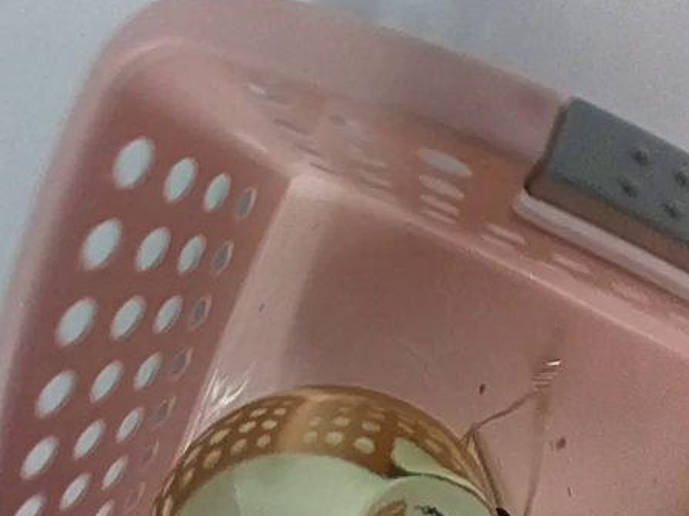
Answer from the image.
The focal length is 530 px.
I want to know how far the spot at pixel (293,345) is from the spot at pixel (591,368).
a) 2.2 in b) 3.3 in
b) 3.3 in
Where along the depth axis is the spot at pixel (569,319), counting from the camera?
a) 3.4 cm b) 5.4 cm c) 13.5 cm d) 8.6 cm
c) 13.5 cm
